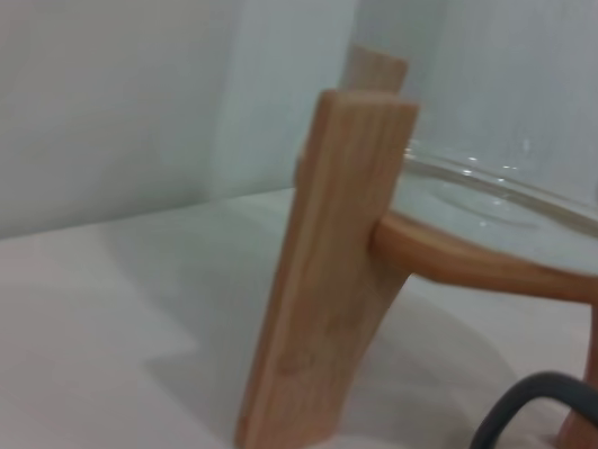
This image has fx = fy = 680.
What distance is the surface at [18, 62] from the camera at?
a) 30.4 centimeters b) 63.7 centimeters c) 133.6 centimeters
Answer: a
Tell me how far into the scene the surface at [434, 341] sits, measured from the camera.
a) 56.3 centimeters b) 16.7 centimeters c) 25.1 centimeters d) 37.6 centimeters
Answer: d
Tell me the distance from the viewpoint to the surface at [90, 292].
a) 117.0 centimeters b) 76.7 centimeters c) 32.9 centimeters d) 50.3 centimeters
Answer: c
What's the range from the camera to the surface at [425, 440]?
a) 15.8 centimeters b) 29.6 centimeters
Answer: b
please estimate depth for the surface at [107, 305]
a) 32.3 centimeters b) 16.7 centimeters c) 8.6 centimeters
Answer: a
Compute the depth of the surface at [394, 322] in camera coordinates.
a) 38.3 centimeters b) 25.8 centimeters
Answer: a
